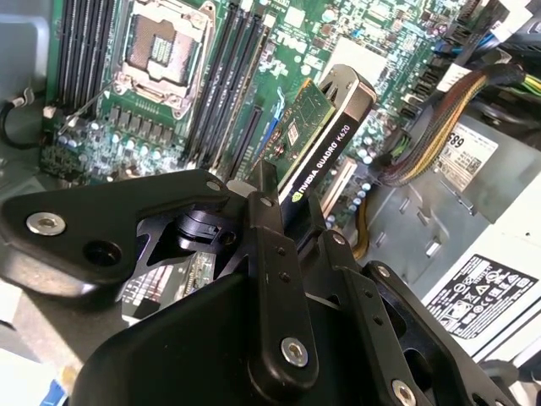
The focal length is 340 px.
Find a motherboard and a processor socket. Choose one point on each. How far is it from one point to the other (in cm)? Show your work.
Motherboard: at (162, 86), depth ≈ 29.8 cm
Processor socket: at (170, 33), depth ≈ 27.7 cm
Offset across the image ≈ 4.0 cm
Depth offset = 29.8 − 27.7 = 2.1 cm
Straight-line distance = √(offset across the image² + depth offset²) = √(4.0² + 2.1²) = 4.5 cm
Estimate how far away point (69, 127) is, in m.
0.319
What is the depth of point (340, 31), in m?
0.275
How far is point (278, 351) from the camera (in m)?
0.063
